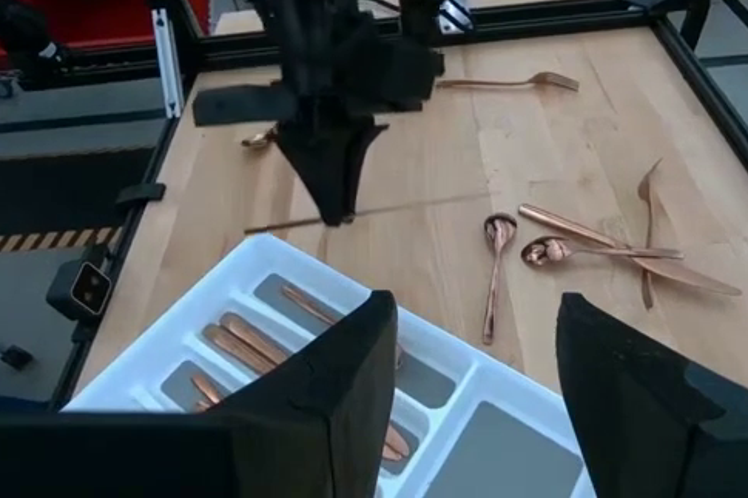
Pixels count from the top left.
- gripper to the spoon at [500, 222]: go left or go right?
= right
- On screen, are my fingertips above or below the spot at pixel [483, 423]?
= above
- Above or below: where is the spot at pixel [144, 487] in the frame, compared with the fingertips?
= below
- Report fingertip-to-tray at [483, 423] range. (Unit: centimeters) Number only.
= 34.1
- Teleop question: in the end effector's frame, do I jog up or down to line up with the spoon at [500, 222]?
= down
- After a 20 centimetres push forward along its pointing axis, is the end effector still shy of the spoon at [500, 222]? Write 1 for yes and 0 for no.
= 1
